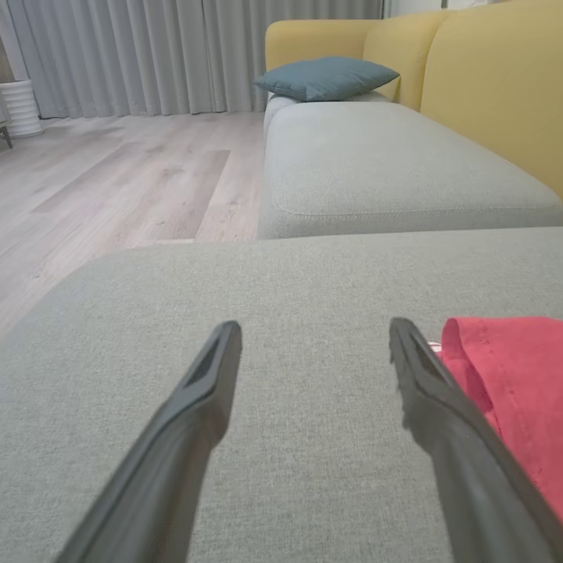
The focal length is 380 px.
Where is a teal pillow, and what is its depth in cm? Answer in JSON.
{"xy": [329, 79], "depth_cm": 155.1}
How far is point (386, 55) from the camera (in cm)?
189.2
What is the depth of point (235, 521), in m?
0.20
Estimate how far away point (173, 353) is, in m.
0.30
